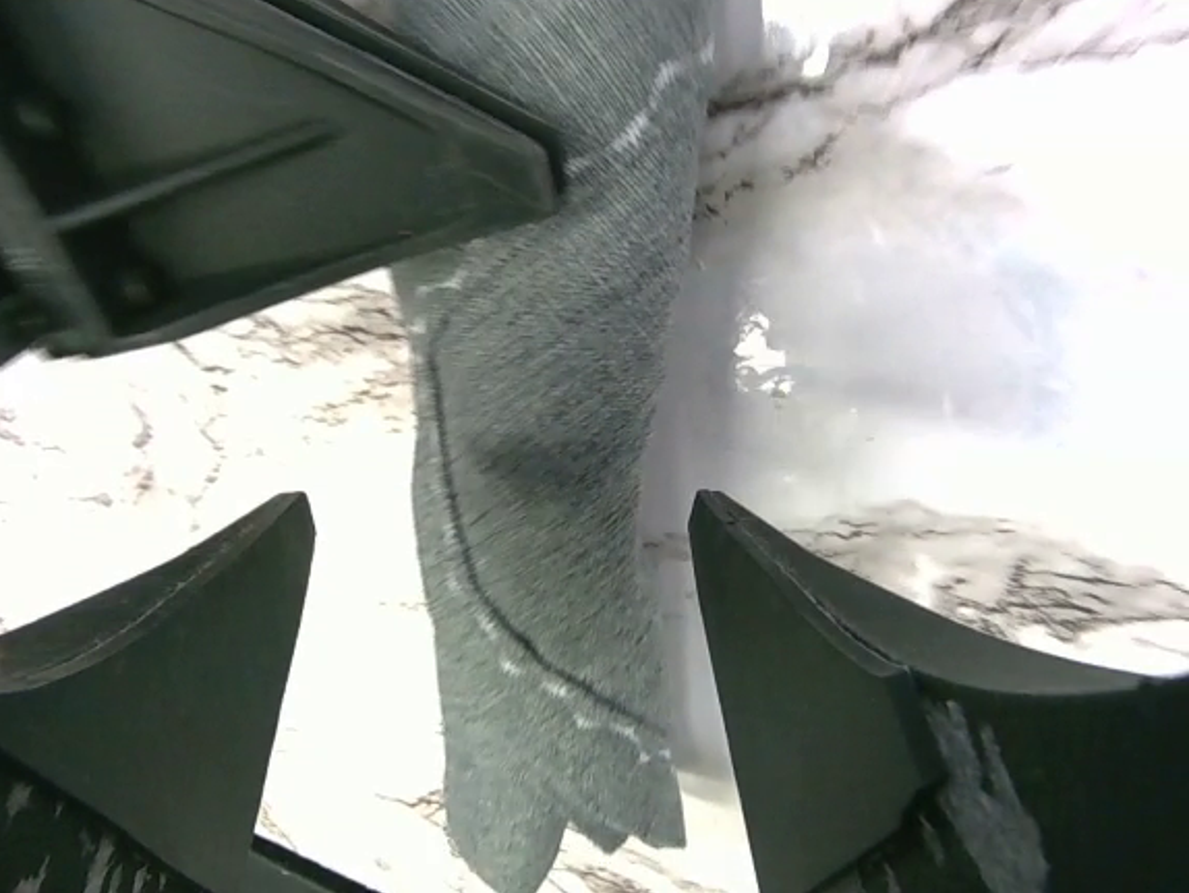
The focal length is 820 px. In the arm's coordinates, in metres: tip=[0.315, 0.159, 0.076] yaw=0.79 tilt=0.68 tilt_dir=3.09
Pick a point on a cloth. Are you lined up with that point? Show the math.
Cloth: at (574, 7)
Spot straight below the gripper: (535, 479)
Offset right in the image ≈ 0.005 m
Offset up in the image ≈ 0.084 m
Image right, in the arm's axes = (cos(yaw), sin(yaw)) = (cos(0.79), sin(0.79)) = (0.704, 0.710)
Image up, in the arm's axes = (-sin(yaw), cos(yaw)) = (-0.710, 0.704)
Move = offset right × image right + offset up × image up = 0.005 × (0.704, 0.710) + 0.084 × (-0.710, 0.704) = (-0.056, 0.063) m
Goal = tip + move = (0.315, 0.159) + (-0.056, 0.063) = (0.259, 0.222) m
Distance to move = √((-0.056)² + 0.063²) = 0.084 m
Lined up (within 0.02 m)? 0.084 ≥ 0.02, so no
